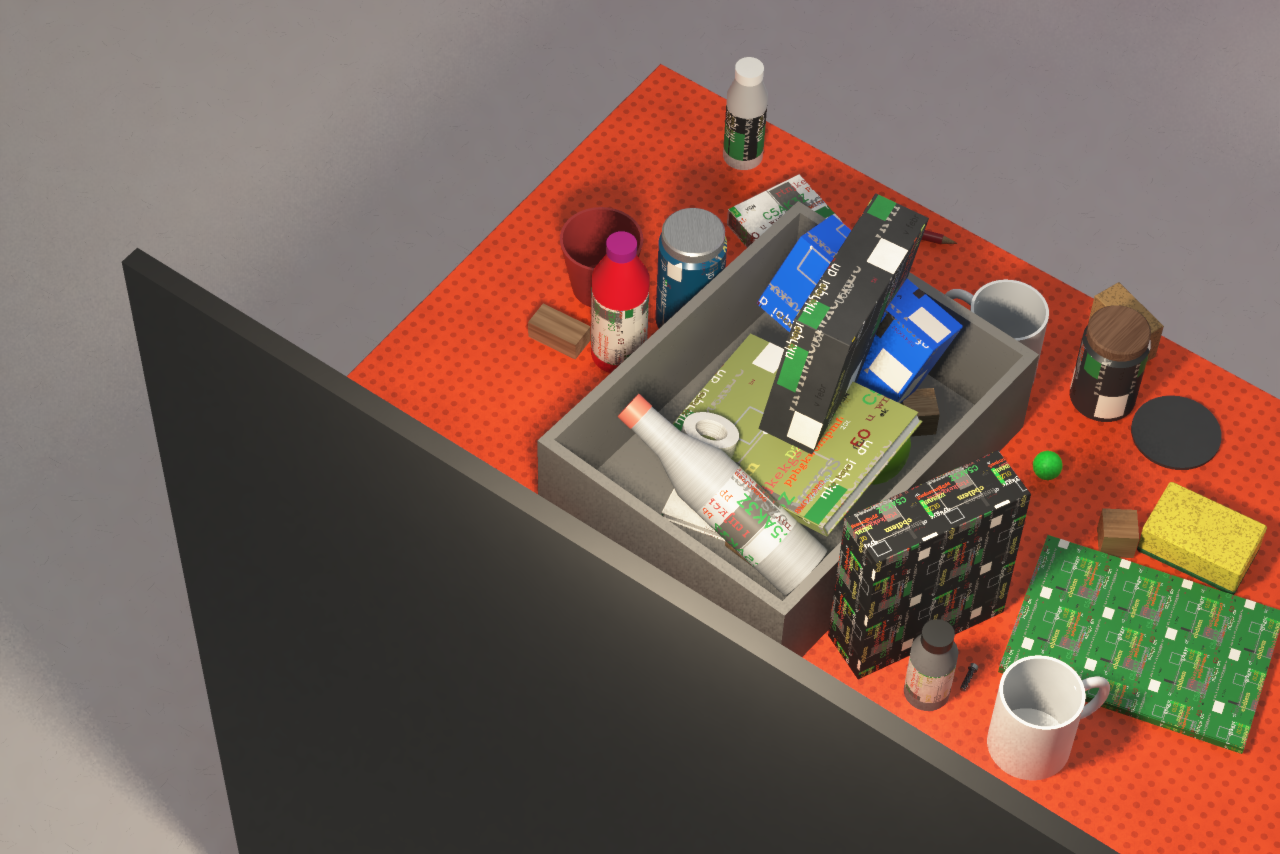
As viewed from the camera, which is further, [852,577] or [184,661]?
[184,661]

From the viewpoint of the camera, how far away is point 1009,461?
281.0 centimetres

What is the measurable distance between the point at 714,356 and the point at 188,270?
4.253ft

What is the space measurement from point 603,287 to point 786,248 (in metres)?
0.214

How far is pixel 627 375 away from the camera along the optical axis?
2.719 metres

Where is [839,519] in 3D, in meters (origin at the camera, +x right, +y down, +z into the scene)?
(0.188, 0.087, 2.635)

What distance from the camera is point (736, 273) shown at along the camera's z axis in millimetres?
2795

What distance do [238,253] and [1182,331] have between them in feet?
4.368

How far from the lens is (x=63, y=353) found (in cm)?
385.2

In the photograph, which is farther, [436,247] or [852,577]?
[436,247]

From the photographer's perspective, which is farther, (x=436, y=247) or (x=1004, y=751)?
(x=436, y=247)

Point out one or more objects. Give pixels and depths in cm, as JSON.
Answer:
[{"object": "book", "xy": [1149, 641], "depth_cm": 267.5}, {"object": "ball", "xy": [1047, 465], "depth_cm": 277.5}]

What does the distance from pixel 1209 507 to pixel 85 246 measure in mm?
1850

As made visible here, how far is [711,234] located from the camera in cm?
278.8

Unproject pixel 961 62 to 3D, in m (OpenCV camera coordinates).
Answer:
(0.483, -0.548, 4.216)

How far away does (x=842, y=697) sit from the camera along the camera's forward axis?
216.3 centimetres

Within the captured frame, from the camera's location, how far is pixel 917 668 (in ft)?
8.489

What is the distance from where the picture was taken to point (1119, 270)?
398.1 cm
